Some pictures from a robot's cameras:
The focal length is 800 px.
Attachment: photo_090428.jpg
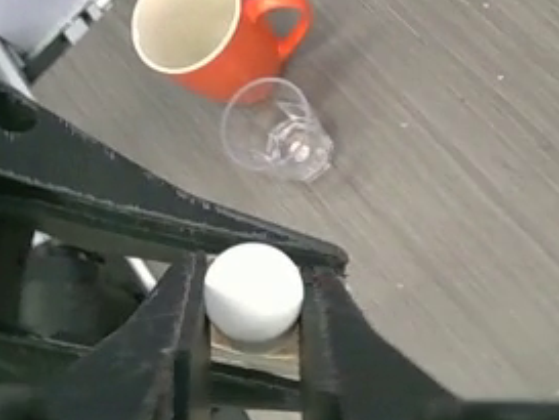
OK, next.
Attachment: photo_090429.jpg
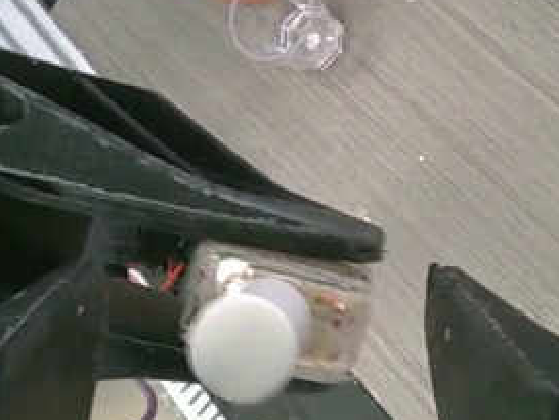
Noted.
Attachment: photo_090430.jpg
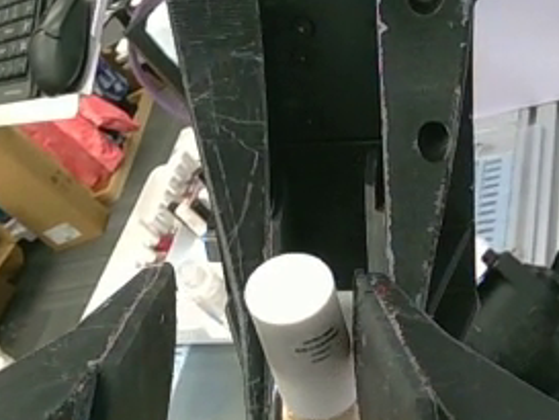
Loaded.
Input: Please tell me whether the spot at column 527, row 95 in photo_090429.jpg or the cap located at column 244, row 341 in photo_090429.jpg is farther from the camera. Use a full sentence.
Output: Between the spot at column 527, row 95 in photo_090429.jpg and the cap located at column 244, row 341 in photo_090429.jpg, the object deeper in the scene is the spot at column 527, row 95 in photo_090429.jpg.
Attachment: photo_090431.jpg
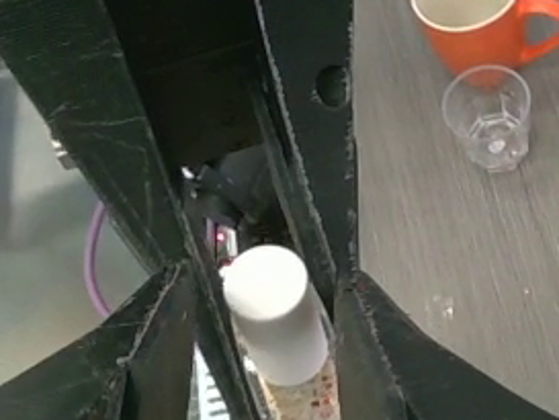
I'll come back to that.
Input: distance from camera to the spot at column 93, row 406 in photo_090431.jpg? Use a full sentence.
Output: The spot at column 93, row 406 in photo_090431.jpg is at a depth of 8 cm.
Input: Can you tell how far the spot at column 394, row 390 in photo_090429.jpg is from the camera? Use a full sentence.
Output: The z-distance from the camera to the spot at column 394, row 390 in photo_090429.jpg is 55 cm.
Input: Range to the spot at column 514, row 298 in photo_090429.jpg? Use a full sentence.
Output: From the lens, the spot at column 514, row 298 in photo_090429.jpg is about 52 cm away.
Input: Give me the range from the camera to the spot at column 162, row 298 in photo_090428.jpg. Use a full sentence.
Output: Relative to the camera, the spot at column 162, row 298 in photo_090428.jpg sits at a depth of 12 cm.
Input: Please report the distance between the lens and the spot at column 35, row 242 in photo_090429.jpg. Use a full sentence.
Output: From the lens, the spot at column 35, row 242 in photo_090429.jpg is about 19 cm away.
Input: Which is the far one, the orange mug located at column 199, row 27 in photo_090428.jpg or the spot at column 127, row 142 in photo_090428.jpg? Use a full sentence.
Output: When the orange mug located at column 199, row 27 in photo_090428.jpg and the spot at column 127, row 142 in photo_090428.jpg are compared by camera distance, the farther is the spot at column 127, row 142 in photo_090428.jpg.
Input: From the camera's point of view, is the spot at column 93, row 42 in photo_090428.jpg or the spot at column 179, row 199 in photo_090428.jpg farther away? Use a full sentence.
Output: Of the pair the spot at column 179, row 199 in photo_090428.jpg and the spot at column 93, row 42 in photo_090428.jpg, the one farther out is the spot at column 93, row 42 in photo_090428.jpg.
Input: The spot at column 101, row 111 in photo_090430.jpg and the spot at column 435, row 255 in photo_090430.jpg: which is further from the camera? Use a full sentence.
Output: Seen from the camera, of the spot at column 101, row 111 in photo_090430.jpg and the spot at column 435, row 255 in photo_090430.jpg the further one is the spot at column 101, row 111 in photo_090430.jpg.
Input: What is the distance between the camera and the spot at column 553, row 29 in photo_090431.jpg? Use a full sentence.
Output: Relative to the camera, the spot at column 553, row 29 in photo_090431.jpg sits at a depth of 62 cm.
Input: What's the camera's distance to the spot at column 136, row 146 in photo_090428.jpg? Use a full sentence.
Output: Along the camera's viewing axis, the spot at column 136, row 146 in photo_090428.jpg is 65 cm out.
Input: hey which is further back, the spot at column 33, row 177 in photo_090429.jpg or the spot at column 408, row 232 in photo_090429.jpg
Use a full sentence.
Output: When the spot at column 33, row 177 in photo_090429.jpg and the spot at column 408, row 232 in photo_090429.jpg are compared by camera distance, the farther is the spot at column 408, row 232 in photo_090429.jpg.
